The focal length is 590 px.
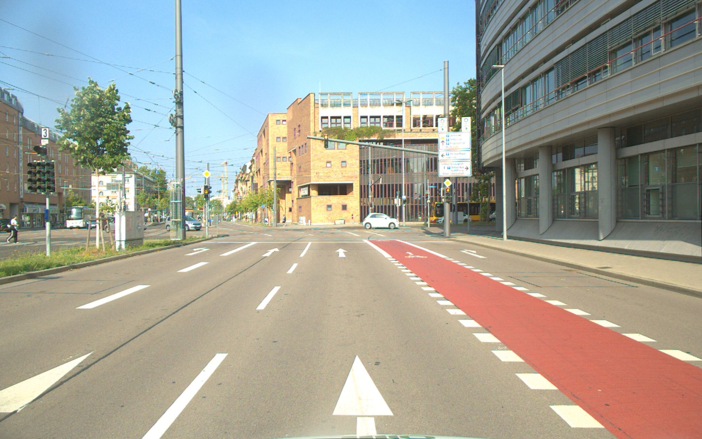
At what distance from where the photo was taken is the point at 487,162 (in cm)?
4036

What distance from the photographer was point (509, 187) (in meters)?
33.5

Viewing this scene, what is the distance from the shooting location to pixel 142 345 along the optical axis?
22.8ft

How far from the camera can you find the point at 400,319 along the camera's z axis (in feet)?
28.4

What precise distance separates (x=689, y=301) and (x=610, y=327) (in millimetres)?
3679

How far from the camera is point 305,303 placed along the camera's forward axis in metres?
10.2

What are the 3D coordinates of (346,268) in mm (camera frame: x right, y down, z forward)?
(-297, 1432, 16871)

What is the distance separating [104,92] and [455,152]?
2544 centimetres

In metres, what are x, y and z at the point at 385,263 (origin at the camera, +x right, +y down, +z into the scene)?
(0.90, 1.44, 18.51)

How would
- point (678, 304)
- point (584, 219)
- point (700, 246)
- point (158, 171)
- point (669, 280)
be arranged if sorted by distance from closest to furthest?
point (678, 304) < point (669, 280) < point (700, 246) < point (584, 219) < point (158, 171)

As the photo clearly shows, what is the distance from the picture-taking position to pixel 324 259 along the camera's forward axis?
19.9 metres

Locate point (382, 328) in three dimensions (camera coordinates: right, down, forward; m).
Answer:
(0.36, 1.48, 8.12)

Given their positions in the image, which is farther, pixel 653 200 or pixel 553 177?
pixel 553 177

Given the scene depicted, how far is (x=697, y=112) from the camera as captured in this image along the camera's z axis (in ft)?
58.1

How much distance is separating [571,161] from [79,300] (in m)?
21.3

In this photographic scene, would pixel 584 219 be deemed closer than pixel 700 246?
No

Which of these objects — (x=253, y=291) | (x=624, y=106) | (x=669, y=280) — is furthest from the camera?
(x=624, y=106)

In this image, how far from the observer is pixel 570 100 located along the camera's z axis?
2305 cm

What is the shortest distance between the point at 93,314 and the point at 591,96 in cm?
1844

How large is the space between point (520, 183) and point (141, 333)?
29.1 meters

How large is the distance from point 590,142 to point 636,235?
18.6 ft

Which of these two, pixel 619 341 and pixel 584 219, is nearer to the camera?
pixel 619 341

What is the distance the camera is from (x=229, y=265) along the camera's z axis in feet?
56.7
